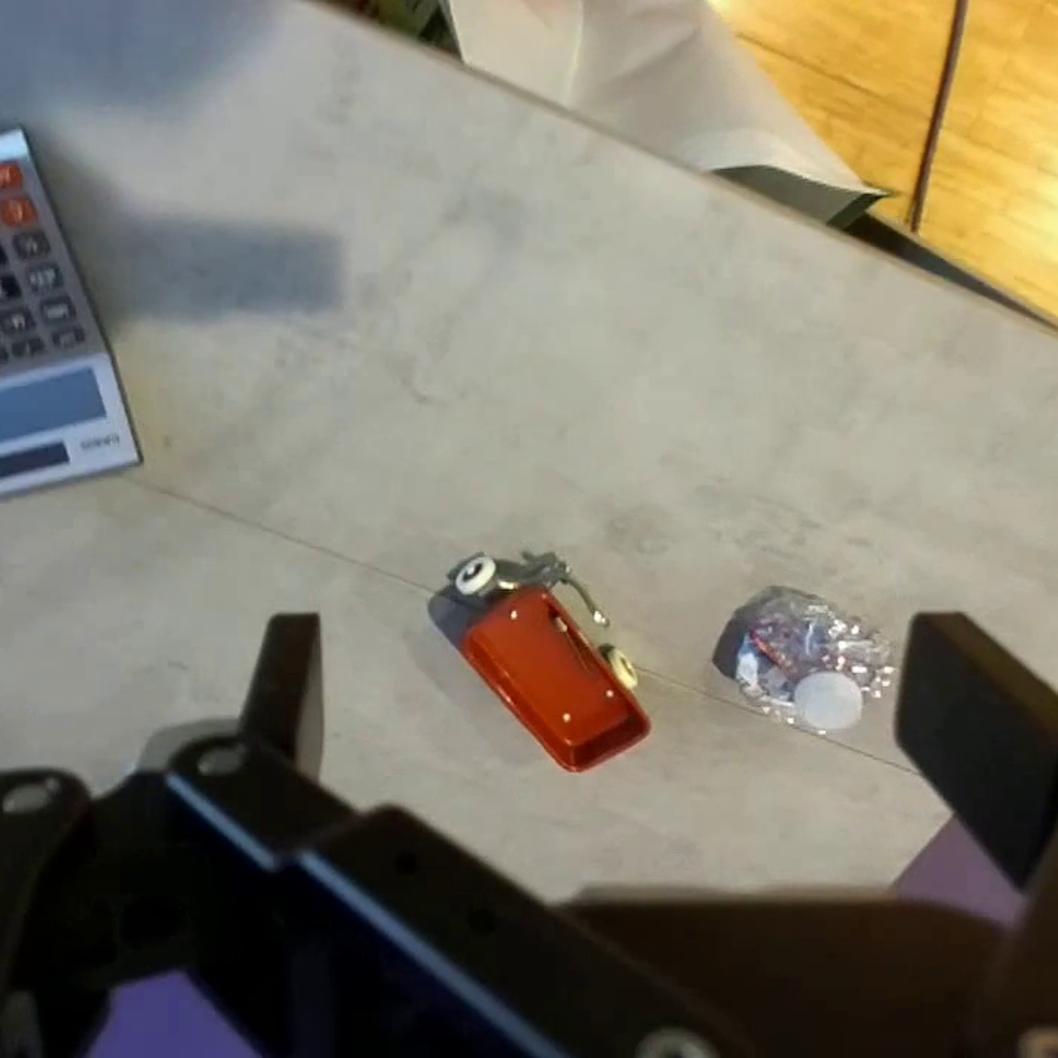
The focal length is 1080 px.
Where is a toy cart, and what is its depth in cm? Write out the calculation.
Location: (562, 681)
Opposite edges: (475, 555), (619, 750)
Apparent size = sqrt((619 - 475)^2 + (750 - 555)^2) = 242 px
Real size: about 11.9 cm
Depth = focal length * real size / apparent size = 1080 * 11.9 / 242 = 53.1 cm
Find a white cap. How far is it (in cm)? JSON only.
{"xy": [823, 692], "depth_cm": 48.5}
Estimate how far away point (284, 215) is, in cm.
44.8
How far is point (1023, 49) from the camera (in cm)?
111.0
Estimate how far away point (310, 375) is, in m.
0.479
